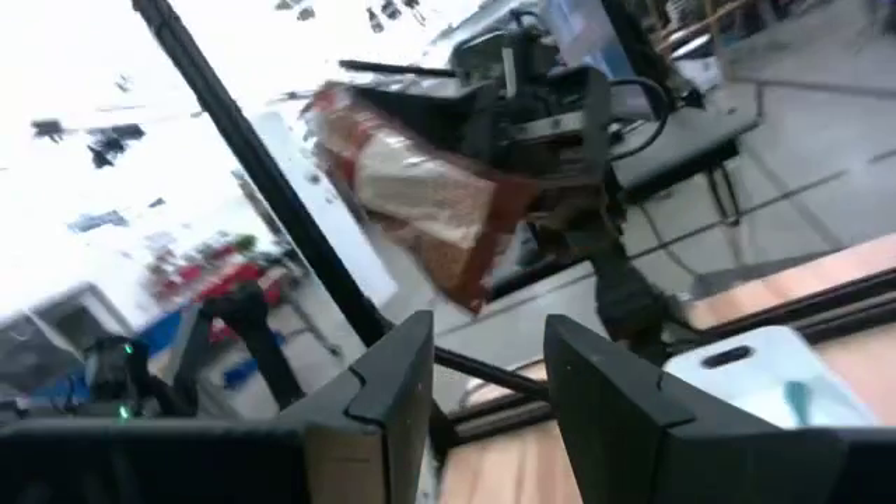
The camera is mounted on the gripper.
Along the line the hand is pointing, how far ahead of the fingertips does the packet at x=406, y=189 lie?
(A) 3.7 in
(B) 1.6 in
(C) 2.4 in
(A) 3.7 in
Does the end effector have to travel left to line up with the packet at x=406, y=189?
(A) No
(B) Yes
(B) Yes
